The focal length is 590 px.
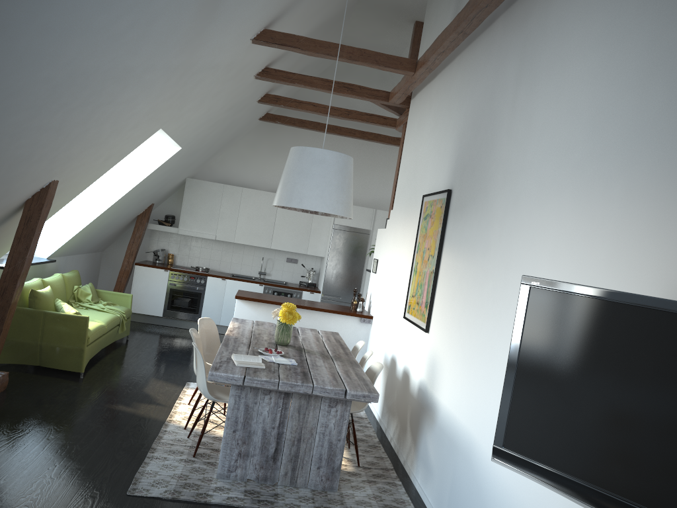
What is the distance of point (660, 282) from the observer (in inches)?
82.7

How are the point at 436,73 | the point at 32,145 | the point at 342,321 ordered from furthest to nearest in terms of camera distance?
1. the point at 342,321
2. the point at 436,73
3. the point at 32,145

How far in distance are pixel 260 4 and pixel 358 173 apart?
5359 mm

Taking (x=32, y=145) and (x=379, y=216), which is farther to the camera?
(x=379, y=216)

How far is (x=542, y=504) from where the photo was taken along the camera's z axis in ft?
8.67

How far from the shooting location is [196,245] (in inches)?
389

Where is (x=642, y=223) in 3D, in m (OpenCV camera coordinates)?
(1.17, -0.12, 2.25)

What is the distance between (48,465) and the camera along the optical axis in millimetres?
3801

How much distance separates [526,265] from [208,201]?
276 inches

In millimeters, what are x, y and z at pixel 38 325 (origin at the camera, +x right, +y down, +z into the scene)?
(-2942, 702, 5740)

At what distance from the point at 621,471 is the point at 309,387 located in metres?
2.42

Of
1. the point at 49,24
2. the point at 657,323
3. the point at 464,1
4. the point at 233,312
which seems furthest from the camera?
the point at 233,312

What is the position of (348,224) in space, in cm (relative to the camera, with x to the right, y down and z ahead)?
(15, -47, 940)

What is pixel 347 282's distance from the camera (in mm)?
9410

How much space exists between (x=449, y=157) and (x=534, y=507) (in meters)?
3.04

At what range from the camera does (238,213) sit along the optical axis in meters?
9.48

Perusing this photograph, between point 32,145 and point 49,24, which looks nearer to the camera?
point 49,24

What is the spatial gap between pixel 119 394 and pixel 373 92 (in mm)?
4343

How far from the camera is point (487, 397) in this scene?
3423 mm

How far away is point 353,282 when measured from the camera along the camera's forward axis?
9424mm

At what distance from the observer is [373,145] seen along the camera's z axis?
10.2 m

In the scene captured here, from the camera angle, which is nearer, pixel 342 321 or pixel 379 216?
pixel 342 321

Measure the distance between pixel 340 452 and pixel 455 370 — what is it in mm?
990
